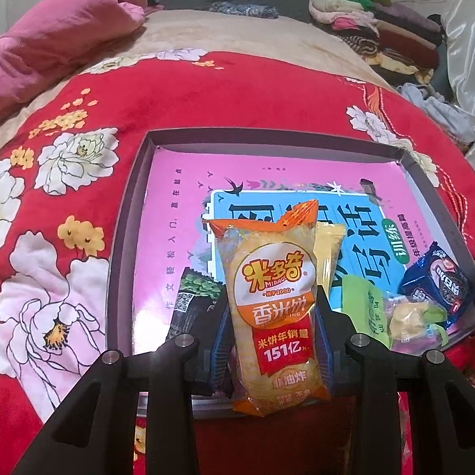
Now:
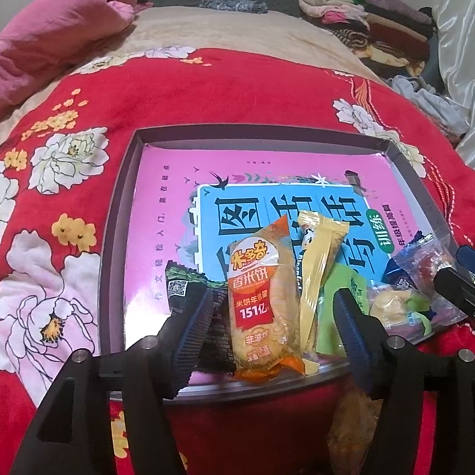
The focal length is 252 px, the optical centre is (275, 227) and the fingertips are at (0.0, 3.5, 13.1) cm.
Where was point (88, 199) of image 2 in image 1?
[96, 201]
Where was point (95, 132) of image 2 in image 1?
[105, 132]
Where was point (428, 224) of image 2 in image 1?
[443, 235]
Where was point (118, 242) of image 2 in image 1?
[127, 247]
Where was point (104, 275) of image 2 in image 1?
[113, 281]
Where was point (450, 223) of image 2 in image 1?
[463, 233]
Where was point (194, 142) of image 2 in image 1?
[207, 146]
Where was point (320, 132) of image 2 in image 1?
[335, 139]
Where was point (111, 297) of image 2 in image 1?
[119, 304]
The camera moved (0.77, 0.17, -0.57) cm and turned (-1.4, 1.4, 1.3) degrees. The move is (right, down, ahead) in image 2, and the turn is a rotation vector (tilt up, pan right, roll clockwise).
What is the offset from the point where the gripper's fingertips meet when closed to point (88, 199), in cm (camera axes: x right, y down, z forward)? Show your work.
Match in image 1: (96, 201)
Lens distortion: too large to triangulate
Depth by eye ≈ 16.9 cm
Right of the camera ≈ -15.8 cm
Down from the camera ≈ -2.4 cm
Offset = (right, down, depth) - fingertips = (-15.8, -2.4, 16.9) - (0.0, 3.5, 13.1) = (-15.8, -5.9, 3.8) cm
Is that point where the fingertips would close? no
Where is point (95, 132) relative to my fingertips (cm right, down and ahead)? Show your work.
Match in image 1: (105, 132)
Lens distortion: too large to triangulate
Depth by eye ≈ 20.9 cm
Right of the camera ≈ -19.7 cm
Down from the camera ≈ -10.5 cm
Offset = (right, down, depth) - fingertips = (-19.7, -10.5, 20.9) - (0.0, 3.5, 13.1) = (-19.7, -14.0, 7.8) cm
Is that point where the fingertips would close? no
